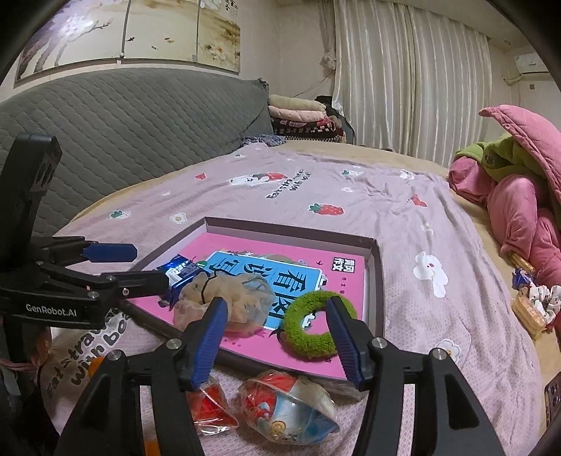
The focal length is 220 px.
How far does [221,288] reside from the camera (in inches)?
7.31

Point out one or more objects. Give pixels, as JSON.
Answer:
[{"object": "green hair tie", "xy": [315, 322]}]

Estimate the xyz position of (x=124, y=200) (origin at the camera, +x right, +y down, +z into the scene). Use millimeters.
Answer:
(-485, -141, 540)

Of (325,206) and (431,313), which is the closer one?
(431,313)

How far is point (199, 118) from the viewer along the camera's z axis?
962mm

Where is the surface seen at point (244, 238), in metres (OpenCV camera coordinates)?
(-0.058, -0.012, 0.362)

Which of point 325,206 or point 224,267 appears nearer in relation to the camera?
point 224,267

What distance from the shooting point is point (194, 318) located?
0.177 meters

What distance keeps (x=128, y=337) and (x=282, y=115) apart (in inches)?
76.60

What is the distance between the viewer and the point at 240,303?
17.8cm

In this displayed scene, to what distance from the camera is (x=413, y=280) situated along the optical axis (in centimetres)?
25.3

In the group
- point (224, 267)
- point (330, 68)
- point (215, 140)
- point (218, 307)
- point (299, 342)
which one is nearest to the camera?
point (218, 307)

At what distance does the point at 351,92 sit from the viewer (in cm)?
196.2

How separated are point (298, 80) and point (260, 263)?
2.810 meters

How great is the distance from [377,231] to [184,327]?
0.356 m

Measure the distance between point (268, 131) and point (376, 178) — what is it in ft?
4.439

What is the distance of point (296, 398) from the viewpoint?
0.102m

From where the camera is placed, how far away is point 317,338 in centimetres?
16.3
